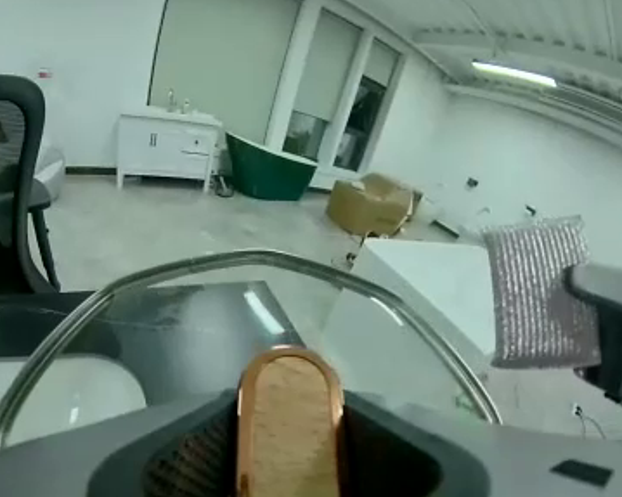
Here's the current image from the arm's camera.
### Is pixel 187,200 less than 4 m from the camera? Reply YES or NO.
YES

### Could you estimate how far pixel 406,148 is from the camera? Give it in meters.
4.555 m

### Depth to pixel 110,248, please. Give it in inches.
57.1 in

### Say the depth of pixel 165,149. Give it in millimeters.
2366 mm

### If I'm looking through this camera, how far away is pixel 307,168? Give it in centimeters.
318.6 cm

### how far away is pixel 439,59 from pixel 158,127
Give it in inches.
175.2 in

